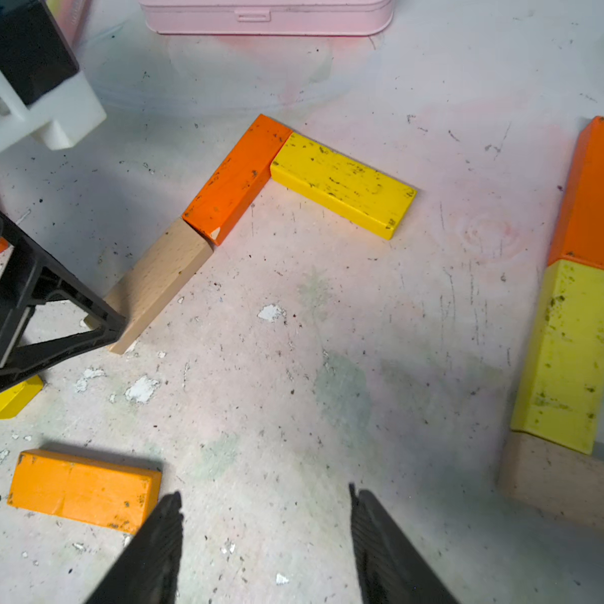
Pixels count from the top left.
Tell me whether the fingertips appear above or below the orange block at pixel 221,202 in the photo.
In the photo, the fingertips are below the orange block at pixel 221,202.
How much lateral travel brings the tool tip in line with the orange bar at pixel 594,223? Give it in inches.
For the fingers to line up with the orange bar at pixel 594,223, the hand should shift 7.1in right.
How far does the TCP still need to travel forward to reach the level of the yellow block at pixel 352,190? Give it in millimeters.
The forward distance from the fingertips along the gripper's pointing direction to the yellow block at pixel 352,190 is 160mm.
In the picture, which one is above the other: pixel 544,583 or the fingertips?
The fingertips appear above pixel 544,583 in the picture.
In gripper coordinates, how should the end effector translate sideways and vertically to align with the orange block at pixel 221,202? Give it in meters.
The sideways and vertical offset from the gripper's axis to the orange block at pixel 221,202 is 0.026m left and 0.048m up.
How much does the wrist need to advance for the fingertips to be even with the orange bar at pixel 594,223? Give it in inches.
For the fingertips to be even with the orange bar at pixel 594,223, the arm must advance 4.9in.
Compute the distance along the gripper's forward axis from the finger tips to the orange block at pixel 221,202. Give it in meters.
Counting only the direction the gripper points, the orange block at pixel 221,202 is ahead of the jaw tips by 0.169m.
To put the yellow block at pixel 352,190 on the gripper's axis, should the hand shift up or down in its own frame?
For pointing at the yellow block at pixel 352,190, the required vertical shift in the gripper frame is up.
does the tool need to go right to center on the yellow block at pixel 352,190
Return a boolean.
true
